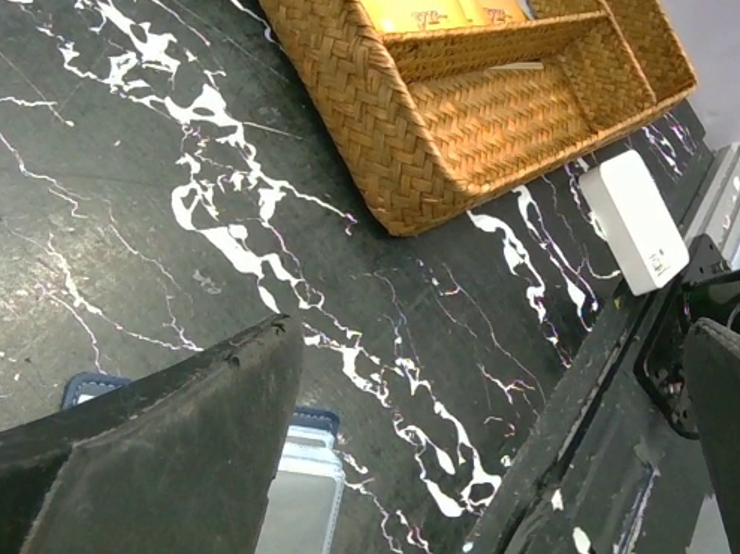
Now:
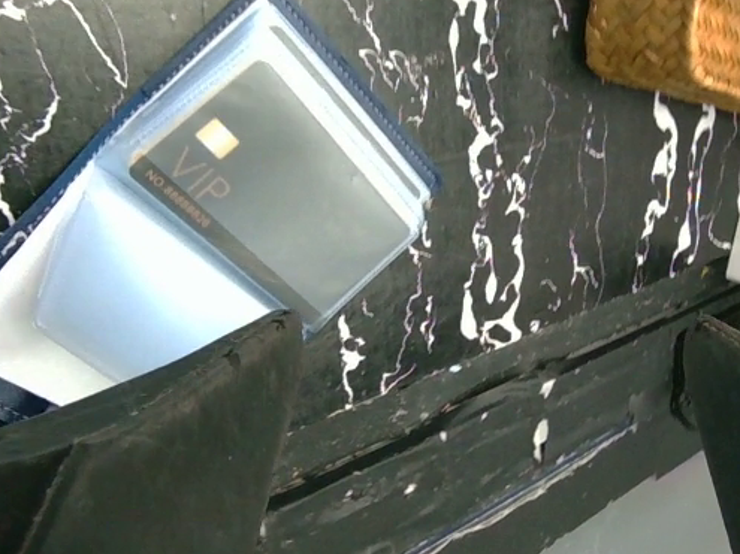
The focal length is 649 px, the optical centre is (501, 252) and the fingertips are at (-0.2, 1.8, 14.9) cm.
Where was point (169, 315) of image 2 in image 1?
out of view
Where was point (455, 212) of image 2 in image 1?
[369, 427]
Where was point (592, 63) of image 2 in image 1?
[395, 231]
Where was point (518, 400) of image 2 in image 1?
[540, 531]
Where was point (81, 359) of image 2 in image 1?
out of view
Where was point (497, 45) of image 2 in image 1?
[308, 277]
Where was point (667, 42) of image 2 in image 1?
[433, 183]
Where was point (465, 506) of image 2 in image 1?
out of view
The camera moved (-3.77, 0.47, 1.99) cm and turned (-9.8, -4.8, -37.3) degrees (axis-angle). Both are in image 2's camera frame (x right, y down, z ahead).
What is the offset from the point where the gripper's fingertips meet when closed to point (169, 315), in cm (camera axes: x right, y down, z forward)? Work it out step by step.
In image 1: out of view, so can't triangulate
Depth by eye: about 20.1 cm
Right of the camera = (x - centre x) * depth / focal length = (169 - 501) * 20.1 / 649 = -10.3 cm
Down from the camera = (y - centre y) * depth / focal length = (315 - 252) * 20.1 / 649 = 2.0 cm
Offset = (right, down, depth) - fingertips = (-10.3, 2.0, 20.1) - (-0.2, 1.8, 14.9) = (-10.1, 0.2, 5.2) cm
Between the fingers? no
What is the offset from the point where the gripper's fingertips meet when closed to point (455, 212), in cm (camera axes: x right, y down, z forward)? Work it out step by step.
In image 1: (369, 427)
Lens distortion: small
Without the rotation = (369, 427) rotated by (9.8, 4.8, 37.3) degrees = (382, 224)
Shift in x = 382 - 455 = -73 px
Pixels from centre = 382 - 501 = -119 px
Depth = (focal length * move right - pixels from centre * move ahead) / shift = (649 * (-3.77) - (-119) * 1.99) / (-73) = (-2446.73 - (-236.81)) / (-73) = -2209.92 / (-73) = 30.3 cm
Right of the camera = (x - centre x) * depth / focal length = (455 - 501) * 30.3 / 649 = -2.1 cm
Down from the camera = (y - centre y) * depth / focal length = (212 - 252) * 30.3 / 649 = -1.9 cm
Offset = (right, down, depth) - fingertips = (-2.1, -1.9, 30.3) - (-0.2, 1.8, 14.9) = (-1.9, -3.7, 15.4) cm
Between the fingers? no
